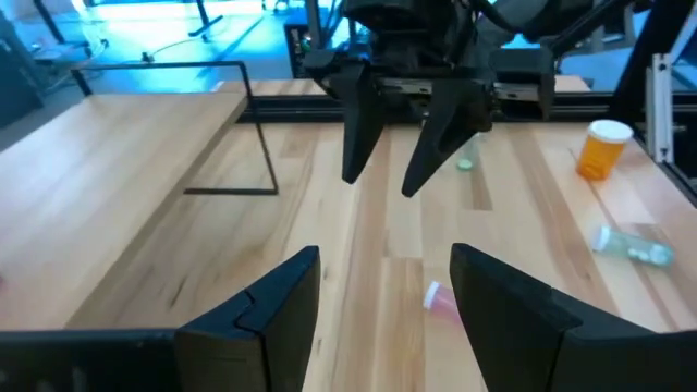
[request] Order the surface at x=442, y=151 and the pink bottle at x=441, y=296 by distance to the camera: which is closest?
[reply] the surface at x=442, y=151
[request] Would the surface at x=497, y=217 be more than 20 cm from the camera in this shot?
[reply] yep
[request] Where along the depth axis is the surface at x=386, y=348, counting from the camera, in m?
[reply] about 0.312 m
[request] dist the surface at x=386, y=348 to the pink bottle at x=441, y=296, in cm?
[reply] about 6.9 cm
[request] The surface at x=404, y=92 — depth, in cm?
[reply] about 26.2 cm
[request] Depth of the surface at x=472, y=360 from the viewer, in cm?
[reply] about 29.9 cm
